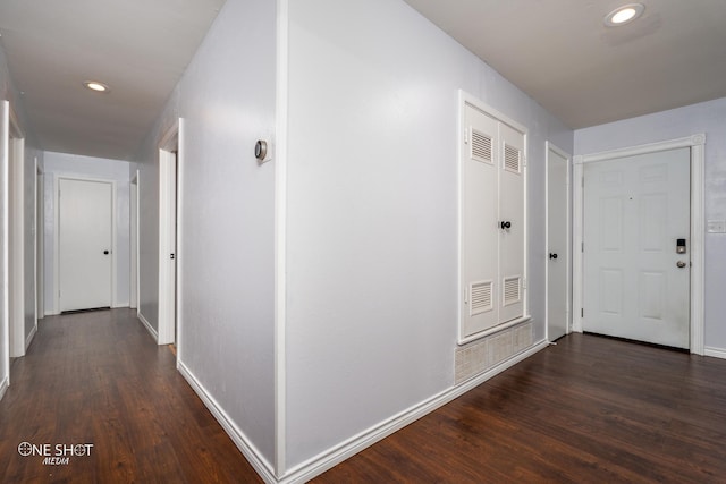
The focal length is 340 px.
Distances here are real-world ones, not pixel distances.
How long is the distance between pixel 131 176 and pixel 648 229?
7.08 meters

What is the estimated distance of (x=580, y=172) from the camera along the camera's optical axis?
159 inches

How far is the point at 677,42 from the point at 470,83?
1.41 metres

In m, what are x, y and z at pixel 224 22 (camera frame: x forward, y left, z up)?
(1.99, 0.82, 1.30)

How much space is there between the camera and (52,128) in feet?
13.0

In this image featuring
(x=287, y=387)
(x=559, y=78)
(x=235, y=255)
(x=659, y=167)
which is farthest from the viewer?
(x=659, y=167)

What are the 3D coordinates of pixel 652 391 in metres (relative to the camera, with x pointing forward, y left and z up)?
(2.45, -2.10, -1.09)

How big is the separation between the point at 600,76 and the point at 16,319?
5.47 meters

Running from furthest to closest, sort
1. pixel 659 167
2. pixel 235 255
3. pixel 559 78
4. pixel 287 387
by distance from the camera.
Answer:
pixel 659 167
pixel 559 78
pixel 235 255
pixel 287 387

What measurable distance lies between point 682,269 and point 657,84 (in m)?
1.86

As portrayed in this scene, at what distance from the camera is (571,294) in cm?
405

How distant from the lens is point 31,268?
3520mm

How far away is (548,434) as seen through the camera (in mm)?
1890

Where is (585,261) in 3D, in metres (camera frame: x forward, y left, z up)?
(4.04, -2.67, -0.23)

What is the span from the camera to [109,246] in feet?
18.1

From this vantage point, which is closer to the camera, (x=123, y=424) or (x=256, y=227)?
(x=256, y=227)

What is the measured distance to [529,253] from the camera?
3.15m

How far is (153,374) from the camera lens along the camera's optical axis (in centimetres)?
270

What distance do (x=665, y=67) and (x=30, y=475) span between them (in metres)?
4.74

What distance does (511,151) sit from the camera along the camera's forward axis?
2.92 metres

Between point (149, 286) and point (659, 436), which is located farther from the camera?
point (149, 286)

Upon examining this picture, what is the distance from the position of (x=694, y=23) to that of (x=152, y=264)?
16.5ft

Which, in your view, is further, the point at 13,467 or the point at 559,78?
the point at 559,78
